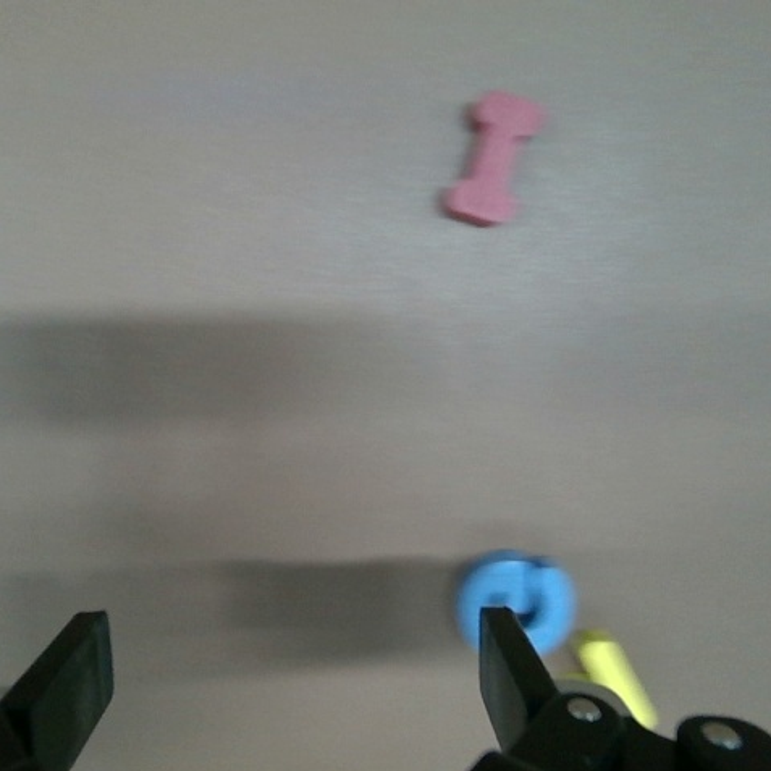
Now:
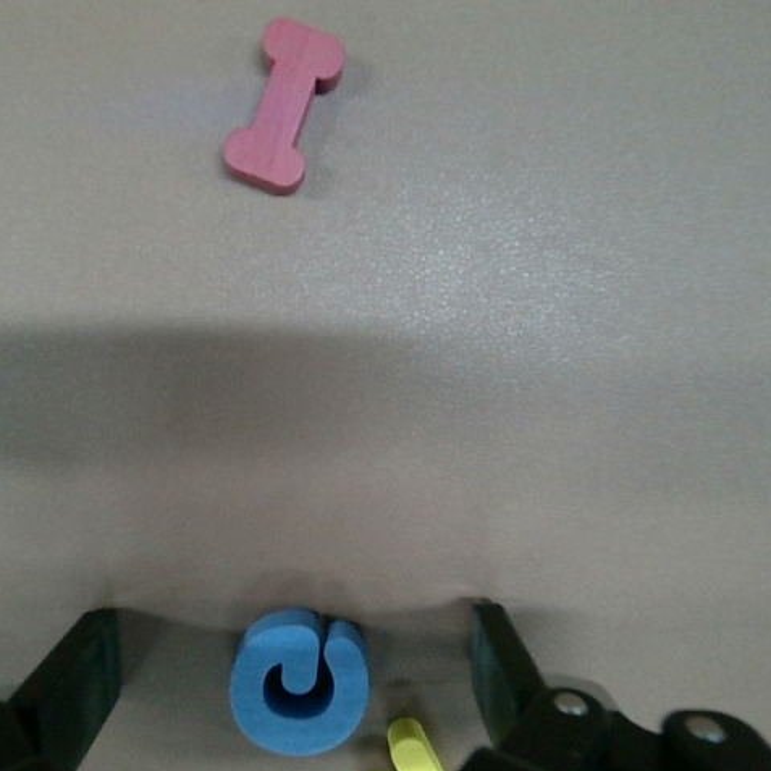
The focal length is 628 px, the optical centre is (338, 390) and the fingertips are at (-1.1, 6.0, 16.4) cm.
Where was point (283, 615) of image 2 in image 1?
[497, 556]
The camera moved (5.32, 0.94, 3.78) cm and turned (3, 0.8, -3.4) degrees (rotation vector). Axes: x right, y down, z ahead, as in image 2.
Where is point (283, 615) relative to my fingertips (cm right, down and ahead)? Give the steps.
Same point in image 1: (497, 556)
Lens distortion: small
Corrected for the turn = (497, 556) rotated by (-3, -0.8, 3.4) degrees = (479, 600)
Parallax in x = 479 - 283 = 196 px
Pixels from centre = 479 - 338 = 141 px
Depth = (focal length * move right - pixels from centre * move ahead) / parallax = (628 * 5.32 - 141 * 3.78) / 196 = (3340.96 - 532.98) / 196 = 2807.98 / 196 = 14.3 cm
Right of the camera = (x - centre x) * depth / focal length = (283 - 338) * 14.3 / 628 = -1.3 cm
Down from the camera = (y - centre y) * depth / focal length = (615 - 390) * 14.3 / 628 = 5.1 cm
Offset = (right, down, depth) - fingertips = (-1.3, 5.1, 14.3) - (-1.1, 6.0, 16.4) = (-0.2, -0.9, -2.1) cm
If I closed now, would that point be between the fingertips? maybe
